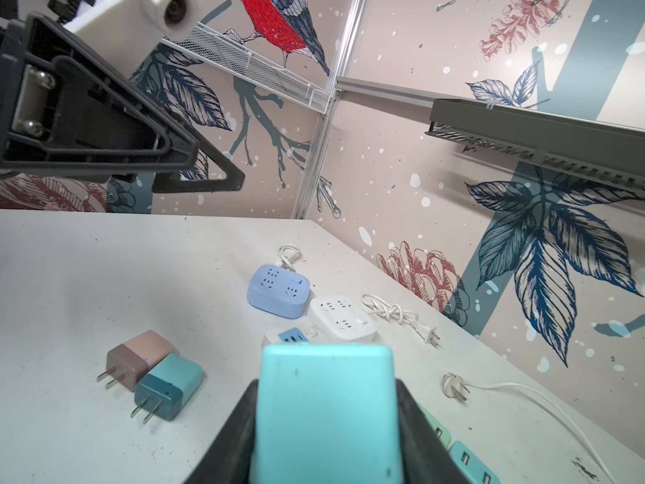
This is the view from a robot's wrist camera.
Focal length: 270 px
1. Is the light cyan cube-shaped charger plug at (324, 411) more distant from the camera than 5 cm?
yes
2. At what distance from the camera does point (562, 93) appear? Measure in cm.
49.8 cm
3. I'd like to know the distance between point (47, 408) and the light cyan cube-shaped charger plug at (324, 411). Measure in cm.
30.0 cm
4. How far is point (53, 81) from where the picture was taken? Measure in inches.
4.9 in
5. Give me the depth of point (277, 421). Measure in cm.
7.4 cm
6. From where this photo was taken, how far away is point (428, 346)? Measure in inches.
19.5 in
